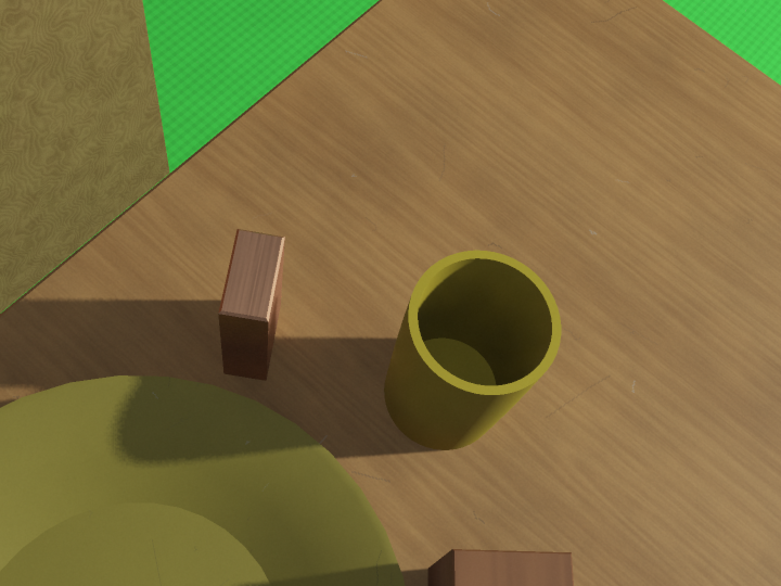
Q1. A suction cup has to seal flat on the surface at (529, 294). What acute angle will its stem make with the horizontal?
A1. 1 degree

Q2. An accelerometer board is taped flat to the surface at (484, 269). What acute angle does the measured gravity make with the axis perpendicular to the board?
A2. 89 degrees

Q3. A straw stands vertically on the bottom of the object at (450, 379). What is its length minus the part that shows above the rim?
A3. 2.4 inches

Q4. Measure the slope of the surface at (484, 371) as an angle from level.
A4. 1 degree

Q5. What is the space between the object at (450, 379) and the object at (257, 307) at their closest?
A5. 1.5 inches

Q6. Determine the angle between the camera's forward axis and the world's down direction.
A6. 25 degrees

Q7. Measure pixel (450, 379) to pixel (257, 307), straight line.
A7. 2.4 inches

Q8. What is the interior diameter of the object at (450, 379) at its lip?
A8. 1.6 inches

